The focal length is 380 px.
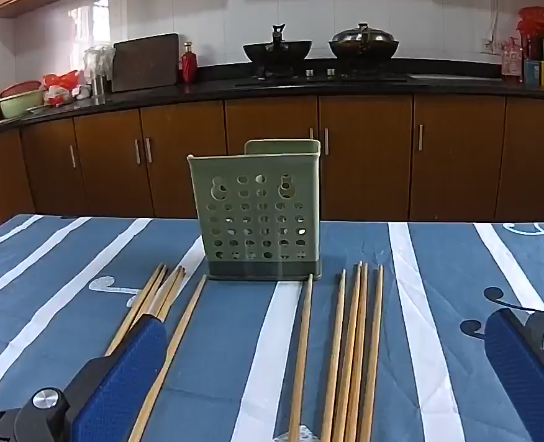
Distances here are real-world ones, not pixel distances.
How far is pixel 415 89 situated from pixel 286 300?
127.0cm

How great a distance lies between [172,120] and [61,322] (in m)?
1.306

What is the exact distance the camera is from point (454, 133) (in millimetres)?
1413

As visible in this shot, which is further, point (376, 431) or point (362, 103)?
point (362, 103)

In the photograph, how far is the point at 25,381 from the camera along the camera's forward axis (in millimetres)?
278

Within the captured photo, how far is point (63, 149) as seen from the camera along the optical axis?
5.458 feet

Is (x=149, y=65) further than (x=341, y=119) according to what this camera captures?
Yes

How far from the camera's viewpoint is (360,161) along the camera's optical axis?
4.977 feet

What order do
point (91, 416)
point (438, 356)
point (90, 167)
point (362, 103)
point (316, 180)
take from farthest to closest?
point (90, 167), point (362, 103), point (316, 180), point (438, 356), point (91, 416)

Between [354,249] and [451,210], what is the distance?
4.170 feet

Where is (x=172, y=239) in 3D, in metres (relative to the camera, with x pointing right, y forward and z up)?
(-0.143, 0.538, -0.027)

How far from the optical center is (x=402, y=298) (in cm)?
37.0

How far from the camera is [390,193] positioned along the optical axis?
61.27 inches

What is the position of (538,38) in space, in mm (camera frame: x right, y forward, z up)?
(1405, 1520, 988)

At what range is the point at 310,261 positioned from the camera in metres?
0.414

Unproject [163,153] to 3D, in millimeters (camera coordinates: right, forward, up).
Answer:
(-478, 1604, 288)

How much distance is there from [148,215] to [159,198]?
10.4cm

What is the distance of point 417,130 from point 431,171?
0.188 metres

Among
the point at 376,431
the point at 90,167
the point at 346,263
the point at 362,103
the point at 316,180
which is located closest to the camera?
the point at 376,431

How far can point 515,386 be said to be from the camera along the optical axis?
7.9cm

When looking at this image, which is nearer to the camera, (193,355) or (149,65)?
(193,355)

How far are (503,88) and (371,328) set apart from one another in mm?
1452

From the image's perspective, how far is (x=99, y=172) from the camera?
5.518ft
